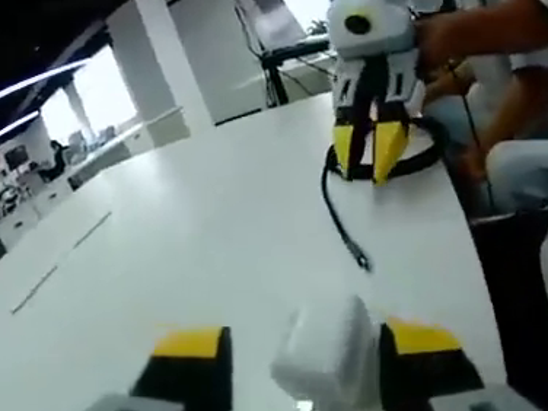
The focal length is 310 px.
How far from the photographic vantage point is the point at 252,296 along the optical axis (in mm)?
219

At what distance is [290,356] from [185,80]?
4.81 m

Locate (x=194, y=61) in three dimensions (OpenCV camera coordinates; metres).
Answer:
(-1.461, -2.518, 4.914)

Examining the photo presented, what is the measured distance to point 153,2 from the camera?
3679 millimetres

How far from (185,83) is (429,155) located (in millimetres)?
4640

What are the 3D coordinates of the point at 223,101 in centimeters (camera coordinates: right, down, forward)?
(-91.1, -182.3, 515.7)

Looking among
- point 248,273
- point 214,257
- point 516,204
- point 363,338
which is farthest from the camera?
point 516,204

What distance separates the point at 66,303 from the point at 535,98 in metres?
0.83

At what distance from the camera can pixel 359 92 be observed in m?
0.26

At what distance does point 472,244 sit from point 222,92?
539.5cm

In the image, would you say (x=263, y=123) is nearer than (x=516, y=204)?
No

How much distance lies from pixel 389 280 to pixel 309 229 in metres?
0.10

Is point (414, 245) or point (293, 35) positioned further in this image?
point (293, 35)

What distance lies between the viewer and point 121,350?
21.1 cm

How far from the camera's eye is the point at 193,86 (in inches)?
174.24

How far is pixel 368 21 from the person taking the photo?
221 mm

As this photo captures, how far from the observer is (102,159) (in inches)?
113.11

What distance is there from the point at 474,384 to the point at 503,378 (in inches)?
2.63

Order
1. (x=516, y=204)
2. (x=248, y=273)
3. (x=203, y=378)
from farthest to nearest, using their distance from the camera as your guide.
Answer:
(x=516, y=204), (x=248, y=273), (x=203, y=378)

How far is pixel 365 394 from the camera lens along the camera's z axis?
0.405ft

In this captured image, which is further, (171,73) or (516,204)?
(171,73)

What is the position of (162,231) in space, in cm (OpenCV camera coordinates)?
(-14.7, 3.5, 38.6)

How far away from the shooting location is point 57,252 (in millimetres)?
498
